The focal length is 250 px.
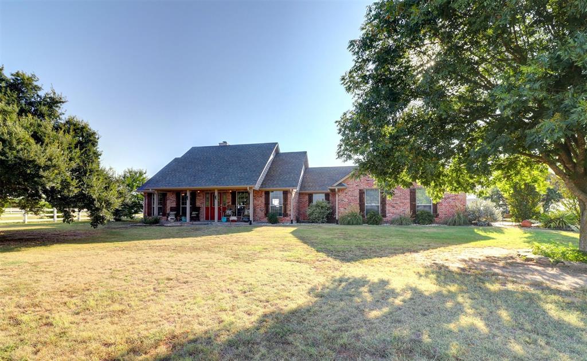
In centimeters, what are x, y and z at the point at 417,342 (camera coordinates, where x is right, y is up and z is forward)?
(135, -176, 274)

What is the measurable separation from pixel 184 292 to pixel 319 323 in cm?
245

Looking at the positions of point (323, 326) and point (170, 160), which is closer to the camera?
point (323, 326)

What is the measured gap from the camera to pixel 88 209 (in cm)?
1019

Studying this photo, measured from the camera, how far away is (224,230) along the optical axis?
14.1m

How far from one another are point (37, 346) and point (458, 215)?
1945 centimetres

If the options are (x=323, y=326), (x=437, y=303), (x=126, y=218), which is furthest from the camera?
(x=126, y=218)

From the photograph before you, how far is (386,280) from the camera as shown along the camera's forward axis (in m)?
4.93

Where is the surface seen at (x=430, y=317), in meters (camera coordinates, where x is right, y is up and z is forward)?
(1.81, -1.81, 3.34)

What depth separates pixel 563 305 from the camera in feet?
12.2

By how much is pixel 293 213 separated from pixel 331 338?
1635cm

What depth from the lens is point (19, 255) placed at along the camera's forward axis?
7.50 metres

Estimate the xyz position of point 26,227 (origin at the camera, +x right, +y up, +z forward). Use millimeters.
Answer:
(-17030, -3018, 16109)

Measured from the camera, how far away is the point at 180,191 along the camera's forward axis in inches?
818

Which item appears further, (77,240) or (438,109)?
(77,240)

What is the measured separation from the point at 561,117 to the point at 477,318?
3663 mm

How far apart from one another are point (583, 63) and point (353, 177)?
563 centimetres

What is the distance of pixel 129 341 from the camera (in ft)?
9.19

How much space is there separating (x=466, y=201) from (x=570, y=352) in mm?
18032

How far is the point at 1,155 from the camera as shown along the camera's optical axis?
26.5 ft

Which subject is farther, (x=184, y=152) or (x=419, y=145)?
(x=184, y=152)

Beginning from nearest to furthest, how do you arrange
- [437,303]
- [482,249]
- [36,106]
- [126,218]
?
[437,303], [482,249], [36,106], [126,218]

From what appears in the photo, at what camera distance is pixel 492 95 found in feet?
16.8
